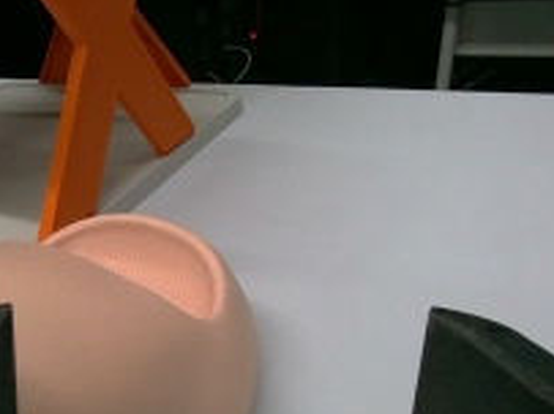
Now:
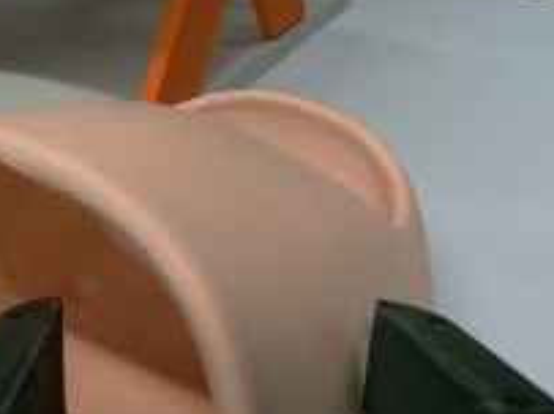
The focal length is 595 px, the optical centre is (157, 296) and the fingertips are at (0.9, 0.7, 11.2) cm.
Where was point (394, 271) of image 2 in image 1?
[196, 354]
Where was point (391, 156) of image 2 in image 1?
[218, 259]
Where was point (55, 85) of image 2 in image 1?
out of view
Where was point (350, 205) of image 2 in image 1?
[158, 309]
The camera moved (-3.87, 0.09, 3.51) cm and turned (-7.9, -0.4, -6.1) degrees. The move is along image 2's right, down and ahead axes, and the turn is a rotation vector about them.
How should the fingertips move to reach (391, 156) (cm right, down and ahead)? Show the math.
In image 1: (218, 259)
Lens distortion: small
Without the rotation = (218, 259) rotated by (7.9, 0.4, 6.1) degrees = (231, 183)
Shift in x = 231 - 391 = -160 px
Pixels from centre = 231 - 157 = 74 px
Depth = (focal length × move right - pixels from centre × move ahead) / shift = (595 × (-3.87) - 74 × 3.51) / (-160) = (-2302.65 - 259.74) / (-160) = -2562.39 / (-160) = 16.0 cm
Right of the camera = (x - centre x) × depth / focal length = (391 - 157) × 16.0 / 595 = 6.3 cm
Down from the camera = (y - centre y) × depth / focal length = (156 - 296) × 16.0 / 595 = -3.8 cm
Offset = (right, down, depth) - fingertips = (6.3, -3.8, 16.0) - (0.9, 0.7, 11.2) = (5.4, -4.5, 4.8) cm
Would closing now pinch that exact spot? no
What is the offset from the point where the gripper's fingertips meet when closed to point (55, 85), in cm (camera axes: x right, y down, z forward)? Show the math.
In image 1: out of view, so can't triangulate
Depth by eye ≈ 27.5 cm
Right of the camera = (x - centre x) × depth / focal length = (55 - 157) × 27.5 / 595 = -4.7 cm
Down from the camera = (y - centre y) × depth / focal length = (85 - 296) × 27.5 / 595 = -9.8 cm
Offset = (right, down, depth) - fingertips = (-4.7, -9.8, 27.5) - (0.9, 0.7, 11.2) = (-5.6, -10.5, 16.3) cm
Would closing now pinch that exact spot? no
